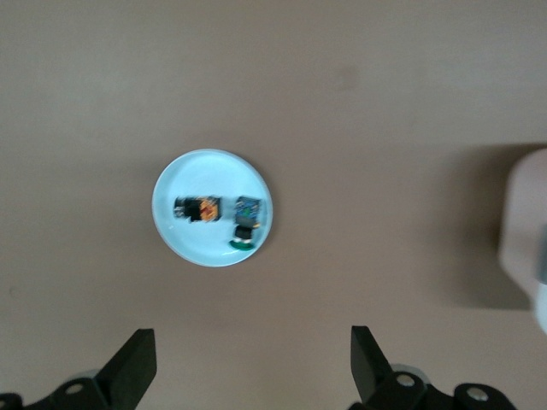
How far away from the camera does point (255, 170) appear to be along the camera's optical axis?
0.50 metres

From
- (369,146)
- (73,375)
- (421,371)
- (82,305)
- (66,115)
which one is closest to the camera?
(369,146)

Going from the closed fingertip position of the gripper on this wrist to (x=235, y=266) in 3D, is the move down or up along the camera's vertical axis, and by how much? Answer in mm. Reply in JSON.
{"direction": "down", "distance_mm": 32}

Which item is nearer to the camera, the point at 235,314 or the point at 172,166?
the point at 172,166

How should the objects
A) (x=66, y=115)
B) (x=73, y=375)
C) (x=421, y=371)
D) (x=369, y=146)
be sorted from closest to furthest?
(x=369, y=146)
(x=66, y=115)
(x=421, y=371)
(x=73, y=375)

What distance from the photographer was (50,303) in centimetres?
60.4

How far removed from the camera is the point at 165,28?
0.46m

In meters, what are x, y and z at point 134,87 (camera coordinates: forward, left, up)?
(0.483, 0.208, 0.178)

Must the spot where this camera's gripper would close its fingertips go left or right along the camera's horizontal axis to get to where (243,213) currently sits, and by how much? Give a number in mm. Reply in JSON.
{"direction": "left", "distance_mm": 38}

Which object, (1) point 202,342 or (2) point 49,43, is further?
(1) point 202,342

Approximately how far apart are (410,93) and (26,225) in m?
0.65

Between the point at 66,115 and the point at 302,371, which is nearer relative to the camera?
the point at 66,115

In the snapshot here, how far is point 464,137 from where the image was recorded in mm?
453

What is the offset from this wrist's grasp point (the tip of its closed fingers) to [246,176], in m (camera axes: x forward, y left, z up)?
(0.332, 0.034, 0.111)

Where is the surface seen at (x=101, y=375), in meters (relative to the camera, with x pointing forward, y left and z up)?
(0.115, 0.061, -0.058)

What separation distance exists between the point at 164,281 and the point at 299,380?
298mm

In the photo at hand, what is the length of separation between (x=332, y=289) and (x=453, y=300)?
0.19 metres

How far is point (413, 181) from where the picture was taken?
1.562 ft

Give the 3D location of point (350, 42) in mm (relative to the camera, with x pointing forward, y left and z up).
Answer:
(436, -99, 221)

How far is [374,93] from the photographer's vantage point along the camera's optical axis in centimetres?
45.0

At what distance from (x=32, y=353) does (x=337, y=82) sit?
745mm

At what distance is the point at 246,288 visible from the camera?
1.814 ft

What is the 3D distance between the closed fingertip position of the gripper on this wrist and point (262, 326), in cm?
42.9

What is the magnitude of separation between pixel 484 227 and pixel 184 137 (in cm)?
46.3

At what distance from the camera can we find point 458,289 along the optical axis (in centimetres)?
51.2

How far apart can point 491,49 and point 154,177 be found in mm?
502

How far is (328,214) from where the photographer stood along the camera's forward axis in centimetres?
50.3
